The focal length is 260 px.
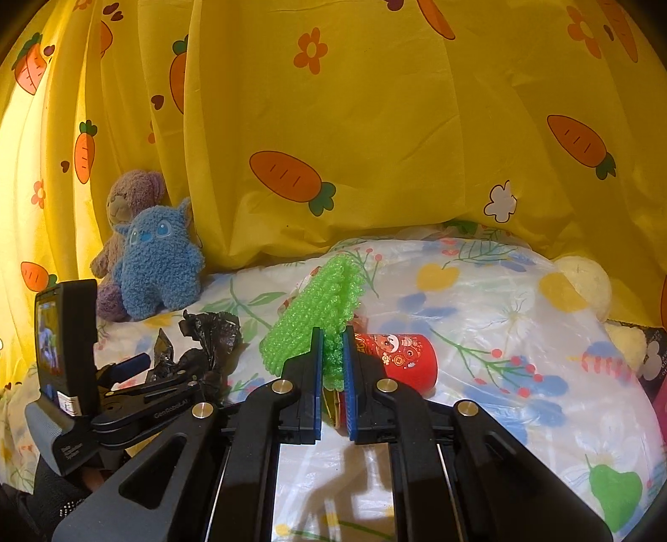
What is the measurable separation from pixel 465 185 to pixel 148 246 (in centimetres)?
51.2

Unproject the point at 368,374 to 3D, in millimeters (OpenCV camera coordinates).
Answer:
(12, 36, 85)

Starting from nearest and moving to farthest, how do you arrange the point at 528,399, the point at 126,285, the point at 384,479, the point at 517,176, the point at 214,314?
the point at 384,479, the point at 528,399, the point at 214,314, the point at 517,176, the point at 126,285

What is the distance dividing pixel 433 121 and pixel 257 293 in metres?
0.347

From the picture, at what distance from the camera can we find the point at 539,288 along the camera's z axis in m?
0.256

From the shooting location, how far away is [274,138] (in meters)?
0.399

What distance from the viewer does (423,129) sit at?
286 mm

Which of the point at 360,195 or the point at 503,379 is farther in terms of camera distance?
the point at 360,195

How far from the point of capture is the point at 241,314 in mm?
350

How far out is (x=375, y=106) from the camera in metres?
0.295

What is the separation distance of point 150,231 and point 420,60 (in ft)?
1.617

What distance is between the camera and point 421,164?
12.51 inches

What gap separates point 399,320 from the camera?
0.290 m

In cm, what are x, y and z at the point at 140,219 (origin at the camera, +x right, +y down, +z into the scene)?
(-35.5, -9.5, 37.8)

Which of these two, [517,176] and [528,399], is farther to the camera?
[517,176]

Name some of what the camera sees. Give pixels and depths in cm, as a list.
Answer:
- plush toys (159, 267): 37.1 cm

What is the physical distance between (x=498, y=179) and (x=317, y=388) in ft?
1.214

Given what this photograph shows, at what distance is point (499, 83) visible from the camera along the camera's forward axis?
27.5 cm
